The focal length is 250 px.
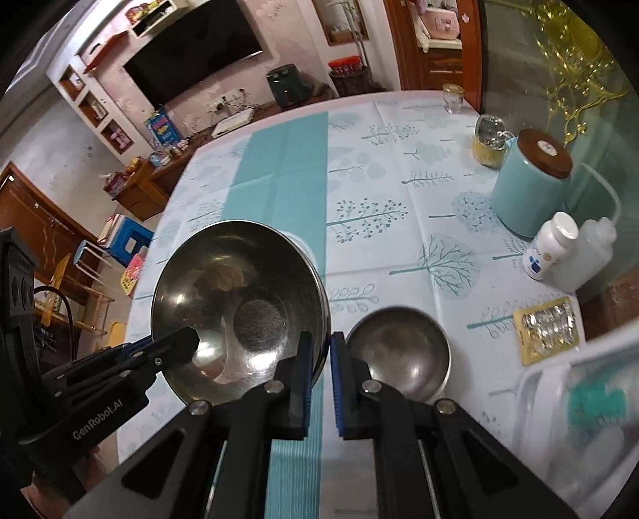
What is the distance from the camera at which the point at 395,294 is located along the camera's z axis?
0.989 ft

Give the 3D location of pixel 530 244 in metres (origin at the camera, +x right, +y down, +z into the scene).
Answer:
(0.313, -0.046, 0.264)

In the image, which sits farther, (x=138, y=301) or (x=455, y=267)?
(x=138, y=301)

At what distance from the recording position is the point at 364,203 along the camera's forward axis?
1.242 feet

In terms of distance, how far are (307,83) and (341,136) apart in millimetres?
1430

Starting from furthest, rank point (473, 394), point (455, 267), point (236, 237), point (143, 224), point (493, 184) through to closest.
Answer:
point (143, 224)
point (493, 184)
point (455, 267)
point (473, 394)
point (236, 237)

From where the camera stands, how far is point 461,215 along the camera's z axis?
1.051 ft

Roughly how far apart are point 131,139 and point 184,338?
267.0 centimetres

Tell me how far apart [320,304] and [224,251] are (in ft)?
0.247

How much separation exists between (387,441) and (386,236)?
0.316 metres

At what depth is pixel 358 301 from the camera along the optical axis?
31.3 centimetres

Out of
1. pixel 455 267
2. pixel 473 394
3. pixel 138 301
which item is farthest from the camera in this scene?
pixel 138 301

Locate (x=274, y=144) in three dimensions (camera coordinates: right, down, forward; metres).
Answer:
(-0.117, -0.325, 0.540)

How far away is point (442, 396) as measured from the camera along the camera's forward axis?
0.755 ft

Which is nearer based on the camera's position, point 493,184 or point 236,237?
point 236,237

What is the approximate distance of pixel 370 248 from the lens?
0.340 m

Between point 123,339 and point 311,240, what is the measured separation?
109.7cm

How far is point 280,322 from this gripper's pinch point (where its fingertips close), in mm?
39

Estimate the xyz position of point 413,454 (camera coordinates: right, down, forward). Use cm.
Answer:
(2.3, 4.5, 4.6)

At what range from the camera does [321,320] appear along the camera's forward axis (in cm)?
12.5

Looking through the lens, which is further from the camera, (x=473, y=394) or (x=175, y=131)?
(x=175, y=131)

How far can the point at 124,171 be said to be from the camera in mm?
1709

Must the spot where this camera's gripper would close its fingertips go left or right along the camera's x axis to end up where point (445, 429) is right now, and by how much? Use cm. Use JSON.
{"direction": "right", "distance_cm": 3.5}

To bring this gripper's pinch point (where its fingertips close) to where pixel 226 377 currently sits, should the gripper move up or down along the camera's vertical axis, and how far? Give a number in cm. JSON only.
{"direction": "down", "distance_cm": 3.3}

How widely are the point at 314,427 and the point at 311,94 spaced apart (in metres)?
1.873

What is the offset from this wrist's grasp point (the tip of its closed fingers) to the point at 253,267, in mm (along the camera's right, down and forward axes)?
(-45, -41, 26)

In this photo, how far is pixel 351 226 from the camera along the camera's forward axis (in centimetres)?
36.6
